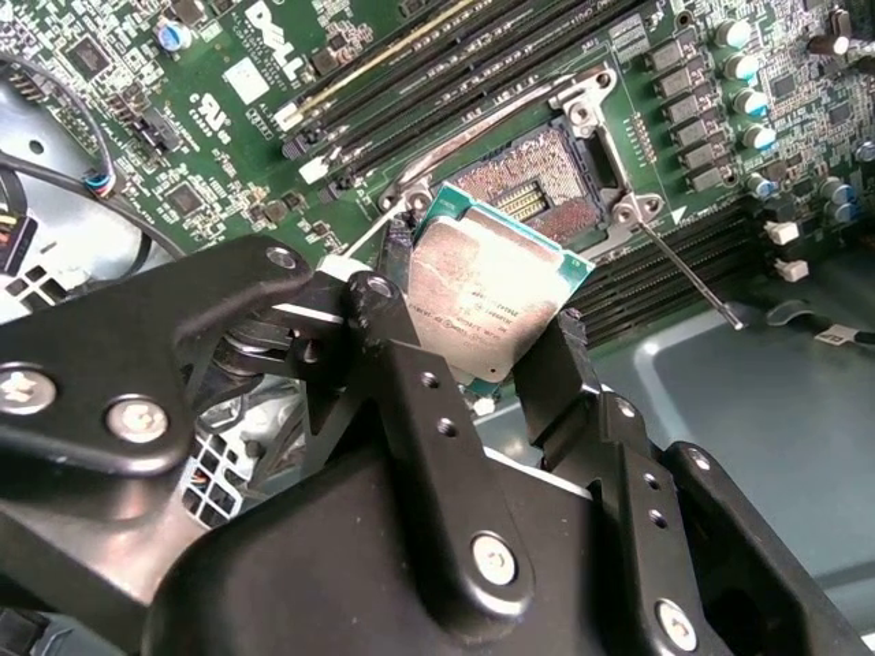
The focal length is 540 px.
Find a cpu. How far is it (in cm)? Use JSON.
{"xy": [494, 291], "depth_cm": 14.3}
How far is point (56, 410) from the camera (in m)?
0.06
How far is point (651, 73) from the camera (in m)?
0.20
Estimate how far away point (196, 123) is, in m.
0.21
